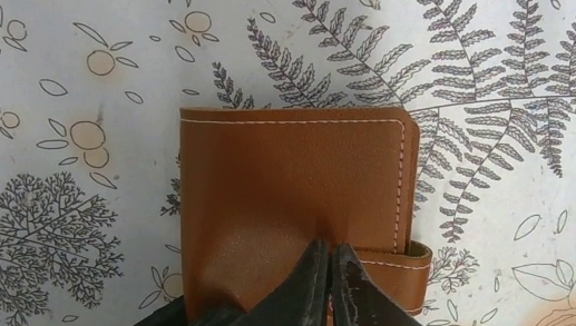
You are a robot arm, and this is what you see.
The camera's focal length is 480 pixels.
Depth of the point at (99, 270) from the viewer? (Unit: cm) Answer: 17 centimeters.
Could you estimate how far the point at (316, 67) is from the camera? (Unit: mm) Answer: 161 millimeters.
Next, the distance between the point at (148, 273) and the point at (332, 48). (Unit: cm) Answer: 10 centimeters.
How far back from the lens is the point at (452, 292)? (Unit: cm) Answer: 17 centimeters.
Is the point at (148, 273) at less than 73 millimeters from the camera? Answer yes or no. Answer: No.
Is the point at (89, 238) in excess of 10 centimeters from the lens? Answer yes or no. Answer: Yes.
